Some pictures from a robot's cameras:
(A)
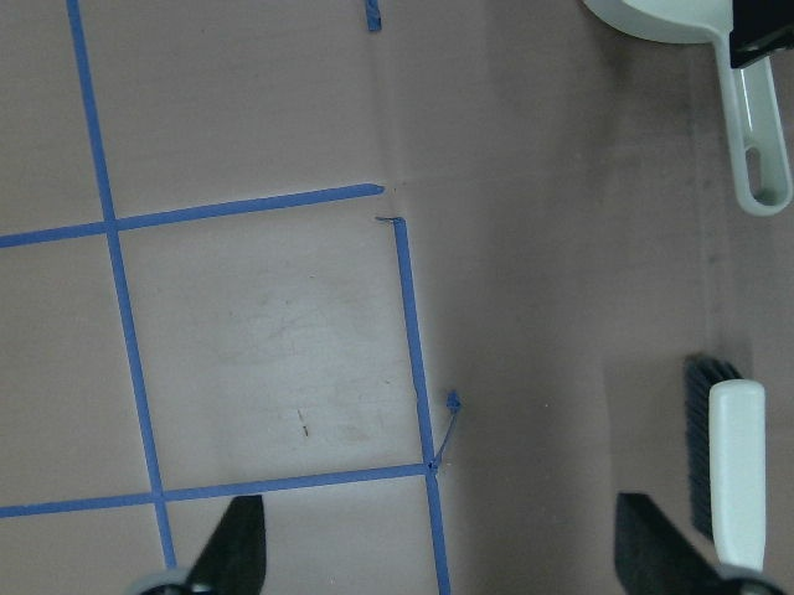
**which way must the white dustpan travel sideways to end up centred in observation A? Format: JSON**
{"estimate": "left"}

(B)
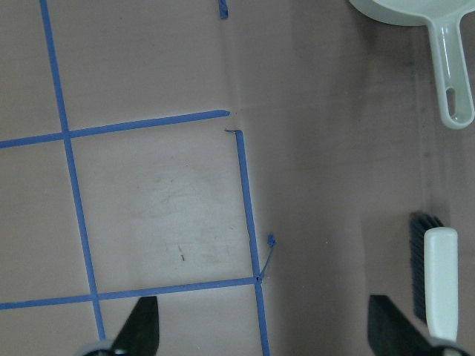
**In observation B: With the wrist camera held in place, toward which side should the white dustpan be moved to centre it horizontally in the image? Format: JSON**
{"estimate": "left"}

